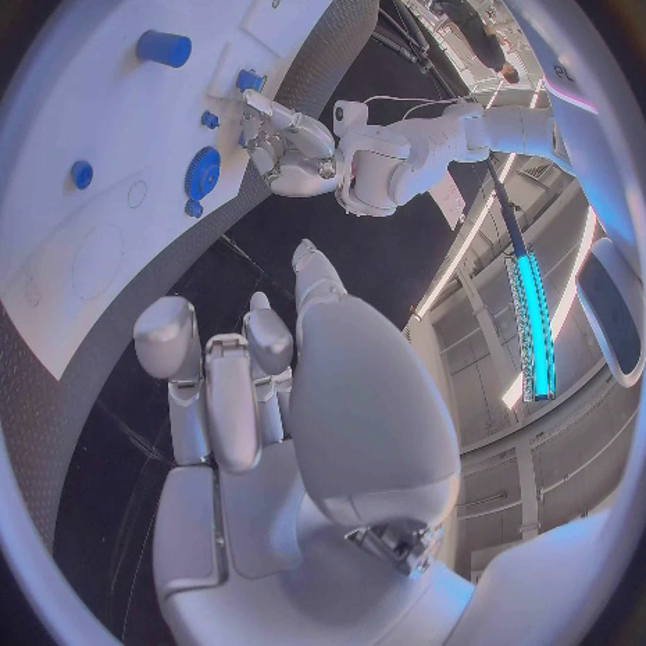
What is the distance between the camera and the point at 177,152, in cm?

It's roughly 12.8 centimeters from the lens.

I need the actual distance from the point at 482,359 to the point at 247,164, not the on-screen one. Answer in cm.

They're about 309.8 centimeters apart.

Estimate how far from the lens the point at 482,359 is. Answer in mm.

2103 millimeters from the camera.

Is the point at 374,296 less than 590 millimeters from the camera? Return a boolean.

false

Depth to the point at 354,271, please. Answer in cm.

Depth: 110.5 centimeters.

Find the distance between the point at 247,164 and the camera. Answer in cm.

Its depth is about 31.2 centimeters.

